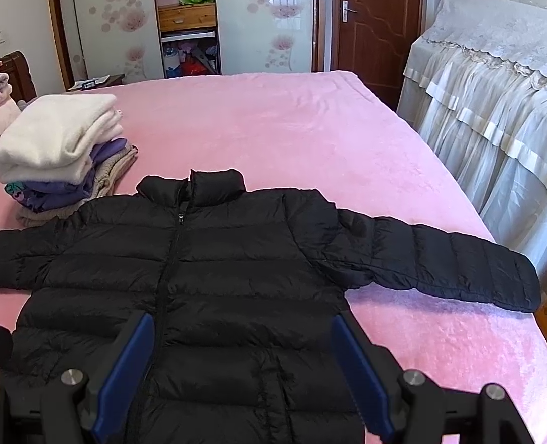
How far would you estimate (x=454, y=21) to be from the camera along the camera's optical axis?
1.307m

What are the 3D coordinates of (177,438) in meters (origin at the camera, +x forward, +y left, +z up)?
(0.238, 0.090, -0.215)

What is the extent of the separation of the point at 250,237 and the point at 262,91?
96.0 cm

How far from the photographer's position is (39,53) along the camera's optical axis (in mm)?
1561

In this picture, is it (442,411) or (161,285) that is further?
(161,285)

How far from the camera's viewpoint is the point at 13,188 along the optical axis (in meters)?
0.499

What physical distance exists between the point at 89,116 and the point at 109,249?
1.109ft

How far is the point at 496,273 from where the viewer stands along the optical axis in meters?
0.413

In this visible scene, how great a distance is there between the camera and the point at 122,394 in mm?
77

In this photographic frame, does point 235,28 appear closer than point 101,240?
No

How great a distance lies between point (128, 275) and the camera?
0.400 m

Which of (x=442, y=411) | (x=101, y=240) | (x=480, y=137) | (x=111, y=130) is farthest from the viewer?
(x=480, y=137)

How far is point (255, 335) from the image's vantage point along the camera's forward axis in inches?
13.34

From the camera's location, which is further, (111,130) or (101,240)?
(111,130)

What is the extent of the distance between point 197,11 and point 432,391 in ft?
8.134

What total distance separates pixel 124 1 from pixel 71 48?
627mm

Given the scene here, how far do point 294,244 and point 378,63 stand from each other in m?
2.867

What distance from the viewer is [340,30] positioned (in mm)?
2423

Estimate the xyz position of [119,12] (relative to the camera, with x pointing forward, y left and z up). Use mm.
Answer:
(1708, 1105, 1608)

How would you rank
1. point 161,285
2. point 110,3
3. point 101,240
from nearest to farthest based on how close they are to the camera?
point 161,285 → point 101,240 → point 110,3

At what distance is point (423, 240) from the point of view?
1.569 feet

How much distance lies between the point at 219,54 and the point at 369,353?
2.384 m

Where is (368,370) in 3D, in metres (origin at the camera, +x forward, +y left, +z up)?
(0.085, -0.031, -0.045)
